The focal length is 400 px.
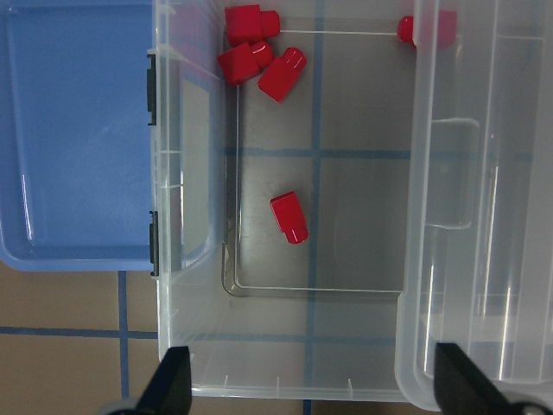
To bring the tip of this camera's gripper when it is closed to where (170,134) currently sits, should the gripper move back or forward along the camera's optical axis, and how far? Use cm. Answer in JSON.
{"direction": "forward", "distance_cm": 14.4}

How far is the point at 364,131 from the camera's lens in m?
0.47

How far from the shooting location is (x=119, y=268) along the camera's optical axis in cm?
47.0

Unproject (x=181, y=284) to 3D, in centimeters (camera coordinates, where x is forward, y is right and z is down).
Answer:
(34.6, -8.4, 6.5)

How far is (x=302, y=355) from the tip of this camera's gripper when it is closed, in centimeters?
34.2

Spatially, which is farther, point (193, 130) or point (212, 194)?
point (212, 194)

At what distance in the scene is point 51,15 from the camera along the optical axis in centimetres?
45.4

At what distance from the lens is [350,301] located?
19.51 inches

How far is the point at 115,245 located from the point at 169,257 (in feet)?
0.68

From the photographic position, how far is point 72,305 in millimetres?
503

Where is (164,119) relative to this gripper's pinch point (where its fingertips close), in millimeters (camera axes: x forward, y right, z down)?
(144, -99, -125)

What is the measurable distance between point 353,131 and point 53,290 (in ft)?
1.37

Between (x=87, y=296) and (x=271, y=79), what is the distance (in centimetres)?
34.7

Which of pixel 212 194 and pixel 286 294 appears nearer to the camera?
pixel 212 194

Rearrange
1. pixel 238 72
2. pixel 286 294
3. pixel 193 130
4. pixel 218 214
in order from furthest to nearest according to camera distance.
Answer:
1. pixel 286 294
2. pixel 218 214
3. pixel 238 72
4. pixel 193 130

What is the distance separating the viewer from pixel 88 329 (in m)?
0.51

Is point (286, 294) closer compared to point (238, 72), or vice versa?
point (238, 72)

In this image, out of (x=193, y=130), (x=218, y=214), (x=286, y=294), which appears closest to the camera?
(x=193, y=130)

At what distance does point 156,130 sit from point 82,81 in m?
0.23

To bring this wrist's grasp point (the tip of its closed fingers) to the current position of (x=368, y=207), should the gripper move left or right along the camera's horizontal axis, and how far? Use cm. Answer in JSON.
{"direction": "right", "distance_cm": 9.5}

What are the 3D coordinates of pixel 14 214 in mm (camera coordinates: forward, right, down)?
(475, -315, 7)

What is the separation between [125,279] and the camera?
497 mm

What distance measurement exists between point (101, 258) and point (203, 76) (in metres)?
0.25

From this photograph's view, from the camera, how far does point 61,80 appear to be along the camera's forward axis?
0.46 meters

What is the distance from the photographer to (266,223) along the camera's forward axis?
1.589 feet

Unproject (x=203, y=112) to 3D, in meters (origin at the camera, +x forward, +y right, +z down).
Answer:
(0.382, -0.072, -0.092)

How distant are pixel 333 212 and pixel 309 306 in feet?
0.40
